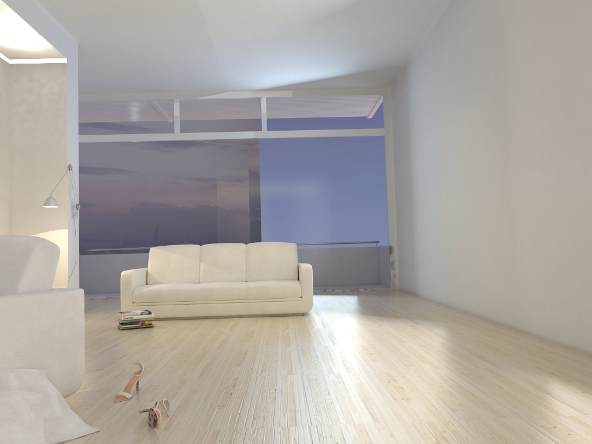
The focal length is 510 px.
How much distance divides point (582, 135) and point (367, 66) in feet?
16.6

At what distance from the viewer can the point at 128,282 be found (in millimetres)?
5749

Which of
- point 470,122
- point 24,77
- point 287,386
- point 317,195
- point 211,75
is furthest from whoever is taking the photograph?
point 317,195

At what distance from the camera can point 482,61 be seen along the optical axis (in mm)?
5026

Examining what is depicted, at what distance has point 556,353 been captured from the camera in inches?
135

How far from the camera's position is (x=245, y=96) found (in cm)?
908

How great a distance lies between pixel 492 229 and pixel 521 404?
2.78 metres

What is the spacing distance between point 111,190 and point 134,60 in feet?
20.9

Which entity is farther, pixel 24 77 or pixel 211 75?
pixel 211 75

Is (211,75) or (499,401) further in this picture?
(211,75)

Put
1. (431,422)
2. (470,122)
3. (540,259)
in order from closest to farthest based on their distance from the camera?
(431,422), (540,259), (470,122)

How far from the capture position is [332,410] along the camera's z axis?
236 centimetres

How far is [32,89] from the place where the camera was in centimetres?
641

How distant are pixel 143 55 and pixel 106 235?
22.5ft

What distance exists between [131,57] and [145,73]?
2.12 feet

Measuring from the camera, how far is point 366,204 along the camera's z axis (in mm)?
9065

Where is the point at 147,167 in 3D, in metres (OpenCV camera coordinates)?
(-4.04, -1.48, 13.91)

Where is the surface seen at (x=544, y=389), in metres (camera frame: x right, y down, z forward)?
(1.25, 0.85, 2.59)

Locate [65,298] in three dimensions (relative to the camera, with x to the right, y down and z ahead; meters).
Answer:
(-1.10, 0.37, 2.45)

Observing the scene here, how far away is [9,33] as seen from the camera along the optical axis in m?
5.68

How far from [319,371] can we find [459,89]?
3.86 meters

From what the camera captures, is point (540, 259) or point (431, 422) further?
point (540, 259)

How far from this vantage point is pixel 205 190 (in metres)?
15.1
